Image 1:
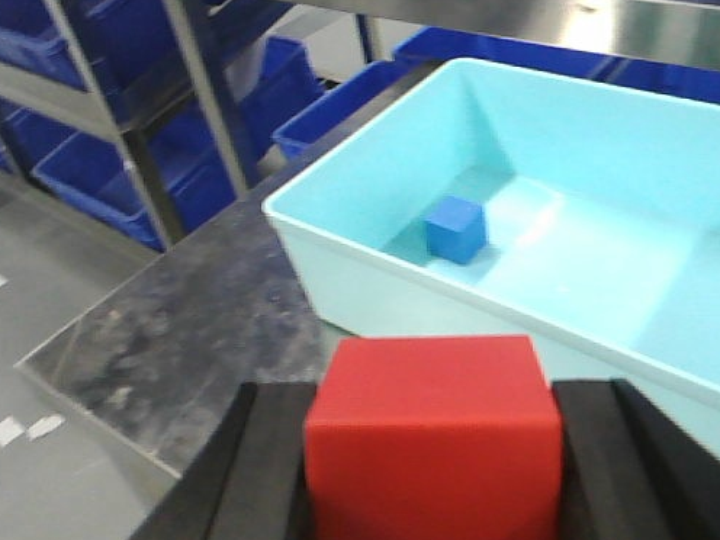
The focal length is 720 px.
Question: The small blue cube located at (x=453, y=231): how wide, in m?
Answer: approximately 0.045 metres

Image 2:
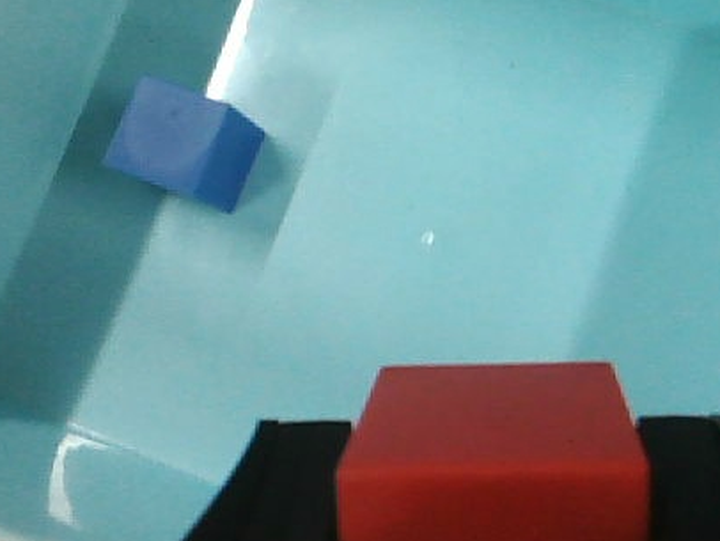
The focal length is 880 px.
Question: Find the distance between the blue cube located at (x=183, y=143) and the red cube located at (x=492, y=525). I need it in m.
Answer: approximately 0.248 metres

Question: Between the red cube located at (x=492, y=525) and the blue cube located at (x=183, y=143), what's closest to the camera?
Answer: the red cube

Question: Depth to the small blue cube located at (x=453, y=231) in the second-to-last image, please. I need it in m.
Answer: approximately 0.523 metres

